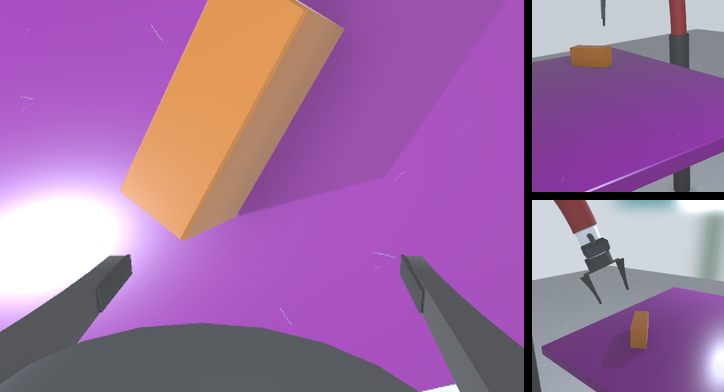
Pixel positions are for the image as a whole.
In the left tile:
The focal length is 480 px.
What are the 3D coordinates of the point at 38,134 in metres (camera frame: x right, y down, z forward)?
(-0.167, -0.047, 0.370)

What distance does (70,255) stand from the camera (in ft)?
1.243

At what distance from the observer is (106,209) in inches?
14.02

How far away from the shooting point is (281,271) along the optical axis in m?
0.305

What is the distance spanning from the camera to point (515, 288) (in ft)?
0.814

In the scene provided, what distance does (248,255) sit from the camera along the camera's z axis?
0.313m

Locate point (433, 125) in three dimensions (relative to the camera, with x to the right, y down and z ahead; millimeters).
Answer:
(92, -38, 251)

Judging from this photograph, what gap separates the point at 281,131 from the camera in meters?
0.280

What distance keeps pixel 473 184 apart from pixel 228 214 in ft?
0.465

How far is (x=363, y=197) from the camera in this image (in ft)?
0.900

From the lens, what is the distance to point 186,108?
240 millimetres

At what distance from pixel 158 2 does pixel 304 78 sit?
0.118 meters

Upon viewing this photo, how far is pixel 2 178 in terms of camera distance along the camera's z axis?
1.295 ft

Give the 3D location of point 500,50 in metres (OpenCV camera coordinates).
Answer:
(0.119, -0.073, 0.232)
